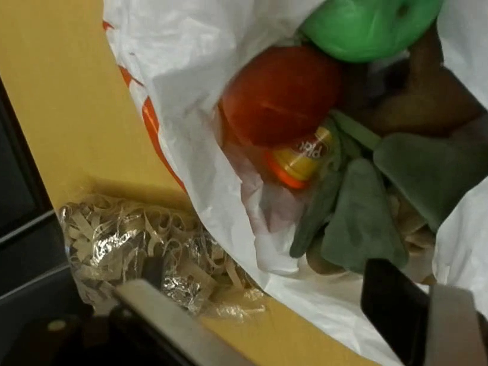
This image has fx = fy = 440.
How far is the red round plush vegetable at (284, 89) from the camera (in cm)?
25.9
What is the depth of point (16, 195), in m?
2.510
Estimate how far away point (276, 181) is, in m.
0.364
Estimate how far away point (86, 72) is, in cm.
50.7
